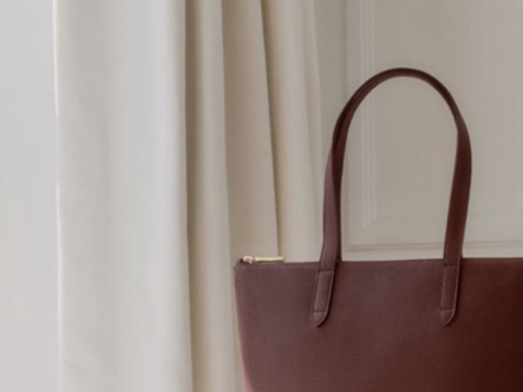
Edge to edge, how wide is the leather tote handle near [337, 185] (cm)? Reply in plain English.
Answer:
15 centimetres wide.
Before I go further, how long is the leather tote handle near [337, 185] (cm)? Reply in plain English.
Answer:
28 centimetres or so.
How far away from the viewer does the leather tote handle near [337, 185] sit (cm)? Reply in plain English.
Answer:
Somewhere near 185 centimetres.
